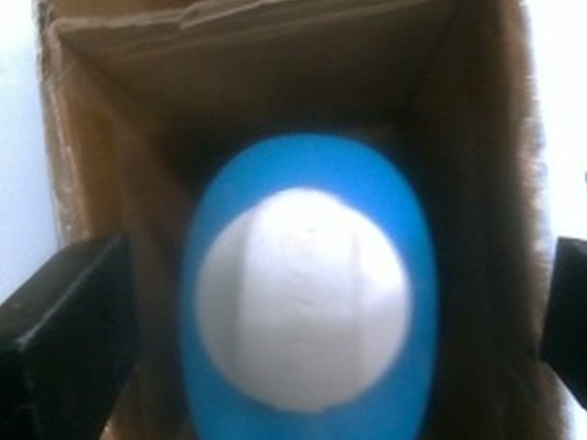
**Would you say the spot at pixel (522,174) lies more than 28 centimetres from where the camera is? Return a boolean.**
false

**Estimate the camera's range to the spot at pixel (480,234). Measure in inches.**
5.7 inches or so.

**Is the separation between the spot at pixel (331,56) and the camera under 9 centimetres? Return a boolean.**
false

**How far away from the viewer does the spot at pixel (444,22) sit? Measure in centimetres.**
Somewhere near 15.0 centimetres.

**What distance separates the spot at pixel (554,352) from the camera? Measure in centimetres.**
The camera is 9.4 centimetres from the spot at pixel (554,352).

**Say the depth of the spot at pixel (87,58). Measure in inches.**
Around 5.2 inches.

